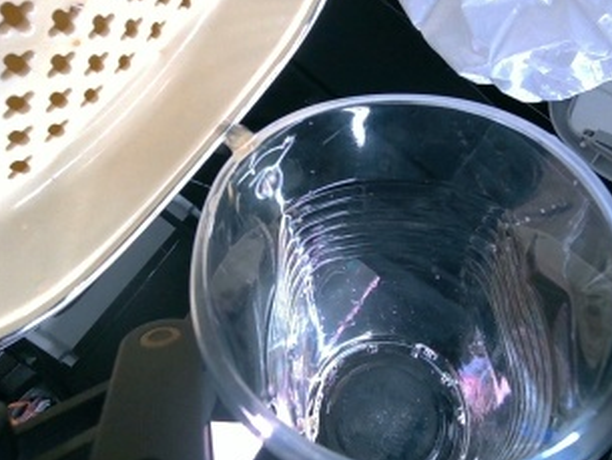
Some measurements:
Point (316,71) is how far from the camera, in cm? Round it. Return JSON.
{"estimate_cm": 166}
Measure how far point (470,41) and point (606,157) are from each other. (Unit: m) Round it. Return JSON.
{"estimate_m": 0.13}
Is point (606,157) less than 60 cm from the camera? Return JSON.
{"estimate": true}
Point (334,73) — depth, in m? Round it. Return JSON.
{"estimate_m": 1.64}
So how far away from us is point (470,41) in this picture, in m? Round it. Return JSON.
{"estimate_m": 0.22}
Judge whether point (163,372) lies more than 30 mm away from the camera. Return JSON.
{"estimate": true}
